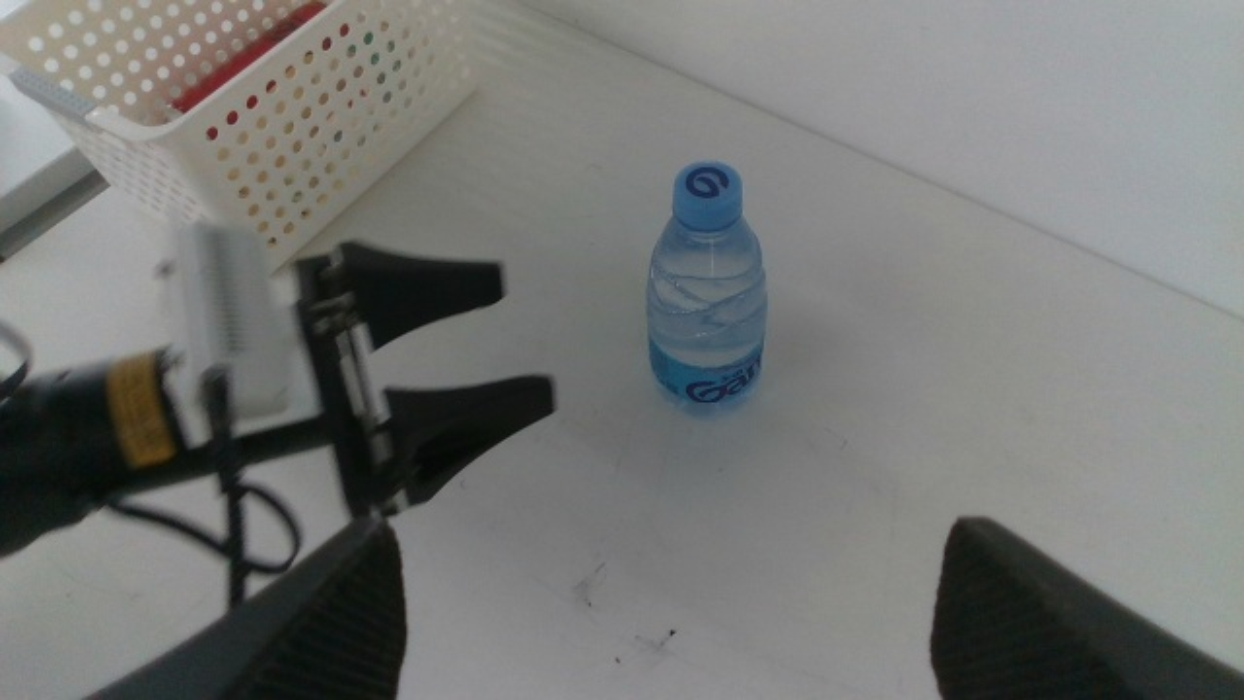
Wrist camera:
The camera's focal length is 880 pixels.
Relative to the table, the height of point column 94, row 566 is 0.0 inches.
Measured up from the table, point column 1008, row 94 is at 3.6 inches.
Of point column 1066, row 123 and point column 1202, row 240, point column 1202, row 240 is lower.
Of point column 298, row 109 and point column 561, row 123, point column 561, row 123 is lower.
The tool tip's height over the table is 13.0 inches.
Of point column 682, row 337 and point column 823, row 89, point column 823, row 89 is lower.
